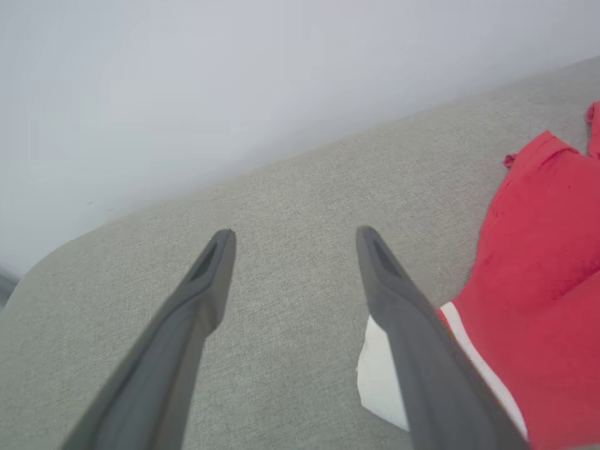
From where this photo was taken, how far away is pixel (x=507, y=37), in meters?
0.55 meters
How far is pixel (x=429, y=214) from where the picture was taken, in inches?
12 inches
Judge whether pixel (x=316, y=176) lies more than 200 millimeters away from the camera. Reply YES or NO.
YES
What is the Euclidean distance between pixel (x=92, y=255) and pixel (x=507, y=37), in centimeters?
79 centimeters
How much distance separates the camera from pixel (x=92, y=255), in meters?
0.38 meters
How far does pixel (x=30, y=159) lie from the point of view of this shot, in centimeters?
50 centimeters
